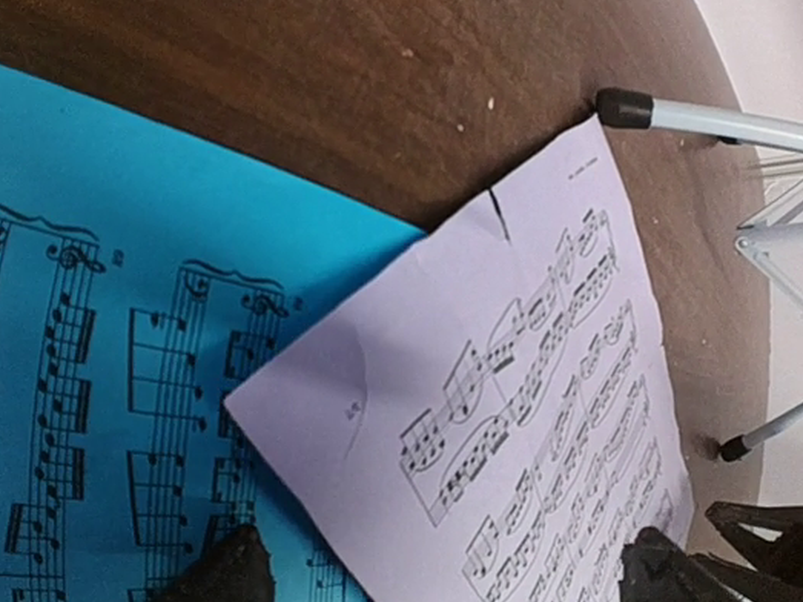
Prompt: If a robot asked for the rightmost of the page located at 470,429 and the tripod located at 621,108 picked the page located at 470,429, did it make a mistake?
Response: yes

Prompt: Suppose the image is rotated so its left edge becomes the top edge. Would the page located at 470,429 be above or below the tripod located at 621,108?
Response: above

